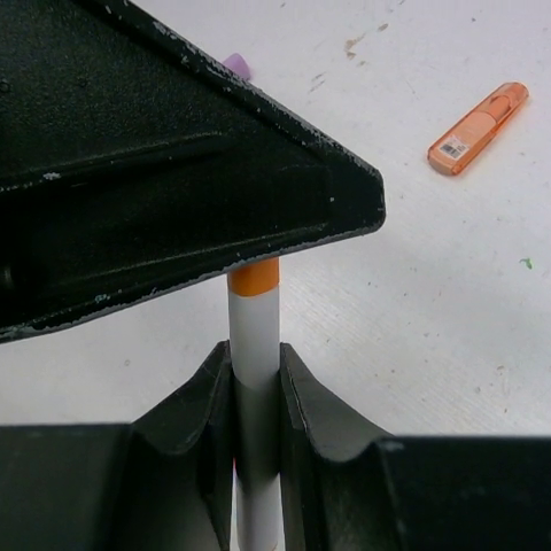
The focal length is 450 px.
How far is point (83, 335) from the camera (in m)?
0.350
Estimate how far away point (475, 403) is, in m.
0.256
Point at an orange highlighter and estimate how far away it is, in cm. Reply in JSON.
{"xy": [452, 152], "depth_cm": 30.5}
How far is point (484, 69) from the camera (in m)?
0.339
